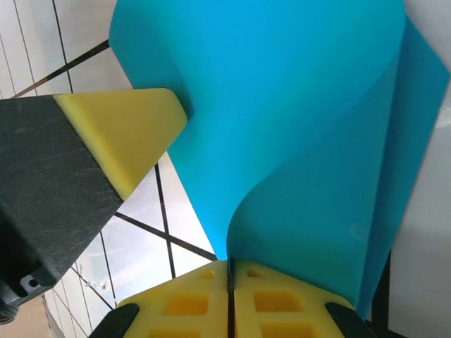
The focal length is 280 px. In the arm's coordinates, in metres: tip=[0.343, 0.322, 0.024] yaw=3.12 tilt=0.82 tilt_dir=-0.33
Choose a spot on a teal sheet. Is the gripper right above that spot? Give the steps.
Teal sheet: pixel (282, 84)
Going straight down, the gripper lands at: (253, 261)
Offset right in the picture ≈ 0.012 m
Offset up in the picture ≈ 0.060 m
Picture right, in the arm's axes = (cos(yaw), sin(yaw)) = (cos(3.12), sin(3.12)) = (-1.000, 0.022)
Picture up, in the arm's axes = (-sin(yaw), cos(yaw)) = (-0.022, -1.000)
Move = offset right · picture right + offset up · picture up = 0.012 · (-1.000, 0.022) + 0.060 · (-0.022, -1.000) = (-0.013, -0.060) m
Goal = tip + move = (0.343, 0.322) + (-0.013, -0.060) = (0.330, 0.262) m
Length of the move = √((-0.013)² + (-0.060)²) = 0.061 m
Lined up (within 0.02 m)? 0.061 ≥ 0.02, so no
